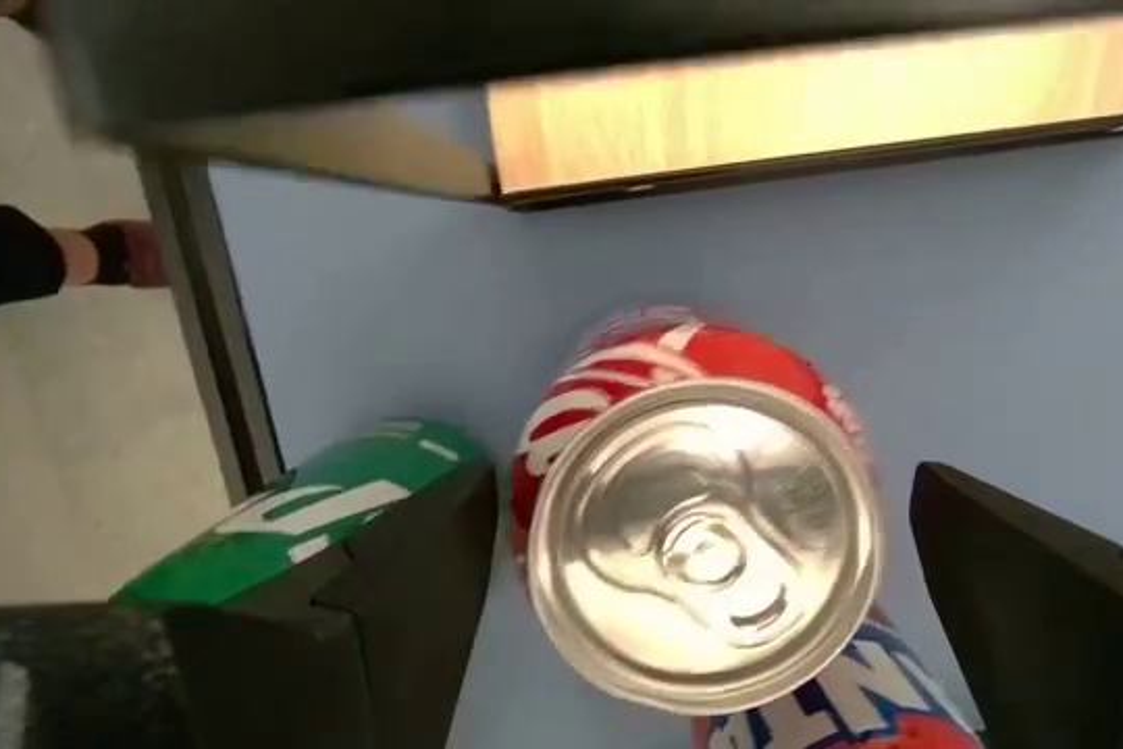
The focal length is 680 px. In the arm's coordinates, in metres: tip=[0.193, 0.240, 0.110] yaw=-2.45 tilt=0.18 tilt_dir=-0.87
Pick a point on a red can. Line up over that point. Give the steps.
Red can: pixel (691, 529)
Going straight down, the gripper lands at: (714, 492)
Gap right in the image ≈ -0.004 m
Gap up in the image ≈ 0.000 m
Image right, in the arm's axes = (cos(yaw), sin(yaw)) = (cos(-2.45), sin(-2.45)) = (-0.770, -0.638)
Image up, in the arm's axes = (-sin(yaw), cos(yaw)) = (0.638, -0.770)
Move = gap right × image right + gap up × image up = -0.004 × (-0.770, -0.638) + 0.000 × (0.638, -0.770) = (0.003, 0.003) m
Target = tip + move = (0.193, 0.240) + (0.003, 0.003) = (0.196, 0.243) m
Distance to move = √(0.003² + 0.003²) = 0.004 m
Lined up before moving (within 0.02 m)? 0.004 < 0.02, so yes
